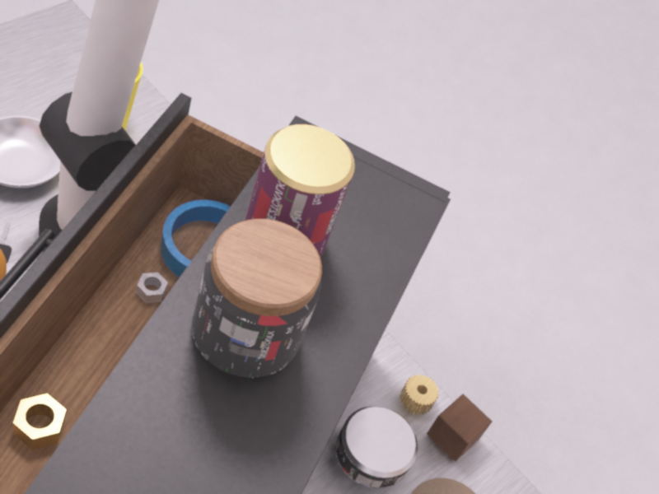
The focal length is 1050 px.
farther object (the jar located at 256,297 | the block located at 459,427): The block
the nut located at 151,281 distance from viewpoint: 40.2 inches
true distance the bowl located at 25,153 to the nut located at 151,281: 14.3 inches
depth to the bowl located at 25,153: 50.6 inches
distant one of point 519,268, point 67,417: Point 519,268
